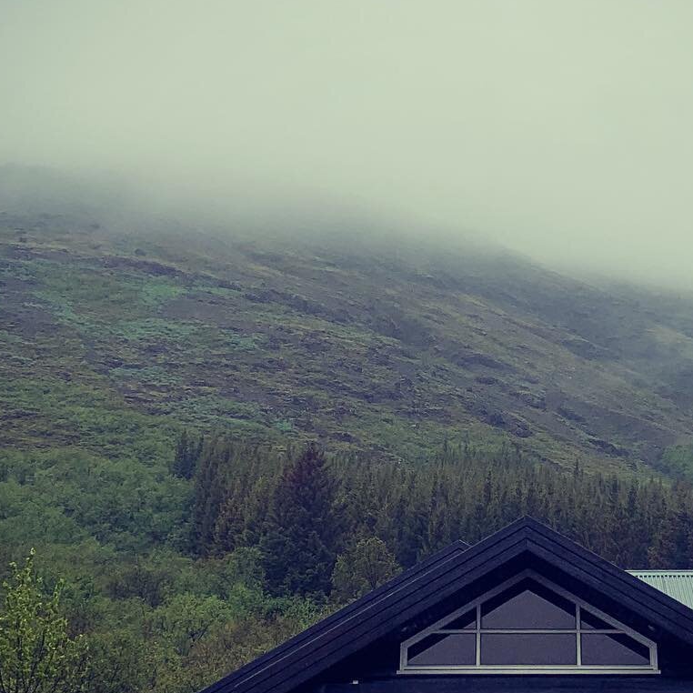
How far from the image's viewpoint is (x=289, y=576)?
73861mm

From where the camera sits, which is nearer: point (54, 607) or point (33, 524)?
point (54, 607)

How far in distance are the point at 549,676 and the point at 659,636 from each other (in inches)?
78.1

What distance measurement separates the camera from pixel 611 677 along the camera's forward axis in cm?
1966

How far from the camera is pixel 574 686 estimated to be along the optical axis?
19.7 meters

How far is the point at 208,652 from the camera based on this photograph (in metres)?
51.0

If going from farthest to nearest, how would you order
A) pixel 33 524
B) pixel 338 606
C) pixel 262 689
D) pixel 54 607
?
pixel 33 524 > pixel 338 606 > pixel 54 607 > pixel 262 689

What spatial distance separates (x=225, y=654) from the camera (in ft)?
167

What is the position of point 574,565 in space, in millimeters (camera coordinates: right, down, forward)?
(3736, 3601, 19262)

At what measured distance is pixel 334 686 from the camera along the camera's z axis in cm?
1988

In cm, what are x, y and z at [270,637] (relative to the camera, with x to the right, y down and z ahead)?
(-339, 1319, 5399)

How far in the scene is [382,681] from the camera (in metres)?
19.9

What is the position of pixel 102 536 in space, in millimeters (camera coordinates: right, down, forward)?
(-15881, 12483, 79375)

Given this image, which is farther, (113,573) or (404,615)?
(113,573)

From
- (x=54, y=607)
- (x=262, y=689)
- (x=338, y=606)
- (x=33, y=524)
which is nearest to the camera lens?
(x=262, y=689)

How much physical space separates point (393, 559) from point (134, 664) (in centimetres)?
2694

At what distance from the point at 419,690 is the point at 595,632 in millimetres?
3157

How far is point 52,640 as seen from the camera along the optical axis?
127ft

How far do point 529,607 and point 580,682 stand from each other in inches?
59.3

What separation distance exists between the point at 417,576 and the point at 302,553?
52235mm

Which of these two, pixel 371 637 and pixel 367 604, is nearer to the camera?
pixel 371 637

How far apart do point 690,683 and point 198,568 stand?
55.9m

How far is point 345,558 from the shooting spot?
69.9m
